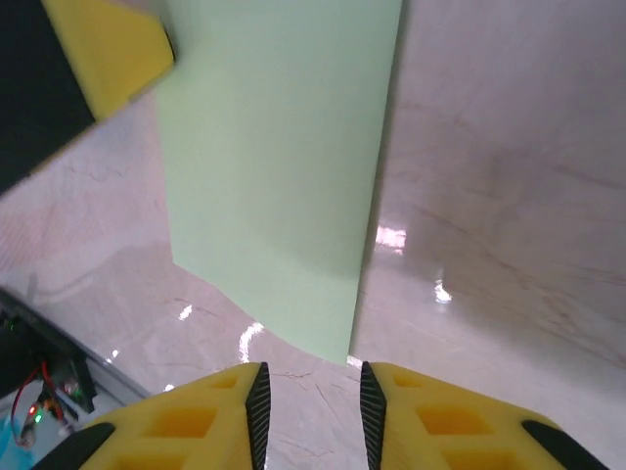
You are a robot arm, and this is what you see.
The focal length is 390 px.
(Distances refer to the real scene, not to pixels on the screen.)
Find the distance between the spot at pixel x=457, y=267 and the spot at pixel x=21, y=312. A rough figure will do.
About 436 mm apart.

the spot at pixel x=271, y=208 further from lens than the spot at pixel x=530, y=378
True or false?
True

does the camera sit more than 600 mm from the spot at pixel x=96, y=372
True or false?
False

How far is the spot at pixel x=294, y=80 away from the spot at pixel x=530, y=378? A rough figure will do.
They're about 102 mm apart.

